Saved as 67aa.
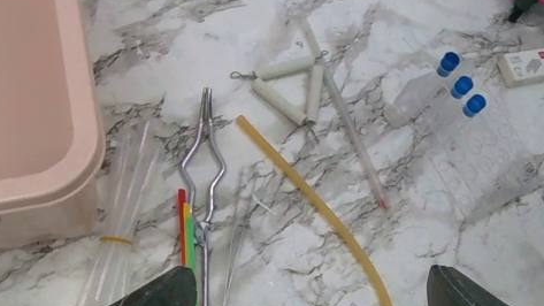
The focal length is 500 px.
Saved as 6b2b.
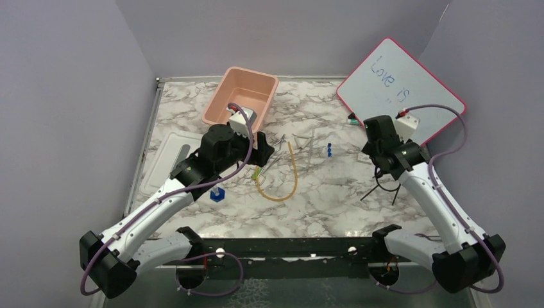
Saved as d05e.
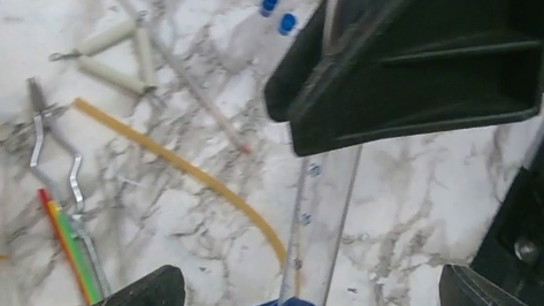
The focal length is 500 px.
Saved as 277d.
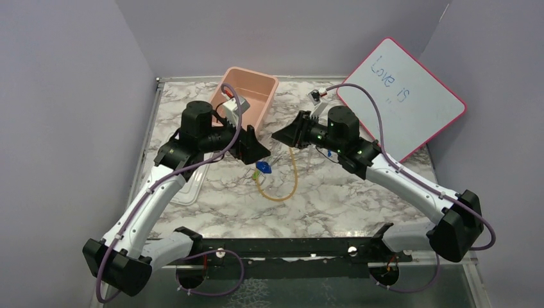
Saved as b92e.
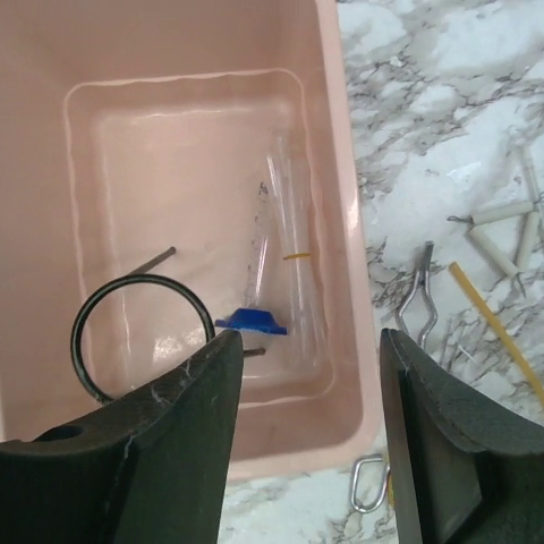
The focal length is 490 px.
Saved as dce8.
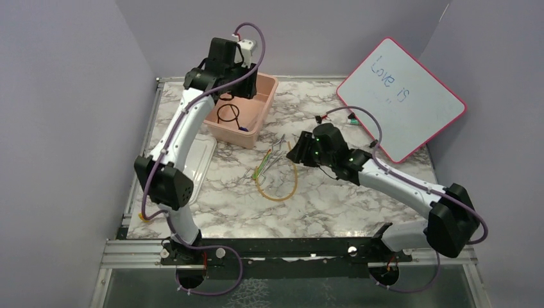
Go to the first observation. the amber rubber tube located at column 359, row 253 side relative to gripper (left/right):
right
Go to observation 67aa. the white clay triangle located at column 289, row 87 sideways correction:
left by 3.4 cm
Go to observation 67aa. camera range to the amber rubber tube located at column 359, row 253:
40.4 cm
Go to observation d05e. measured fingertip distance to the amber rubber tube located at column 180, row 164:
30.6 cm
